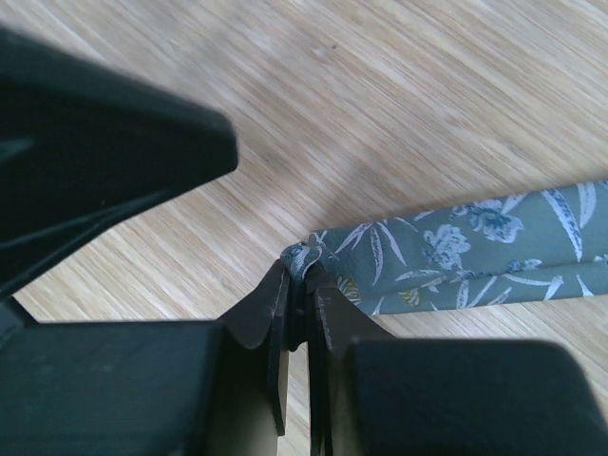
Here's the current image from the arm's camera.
**between the fabric located at (446, 253) and pixel (268, 166) which is further from camera**
Pixel (268, 166)

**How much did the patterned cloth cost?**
The photo can't tell its price.

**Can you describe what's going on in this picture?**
Dark gripper fingers are at the end of a folded strip of blue-grey cloth with a leaf and flower pattern. The cloth lies across a light wood-grain surface, and its end is bunched up where the fingers meet. Another large dark shape juts in from the left.

**Going by depth from the camera, is pixel (298, 255) the nearer one relative to pixel (342, 227)? Yes or no?**
Yes

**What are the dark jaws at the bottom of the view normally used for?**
Gripping and picking up objects.

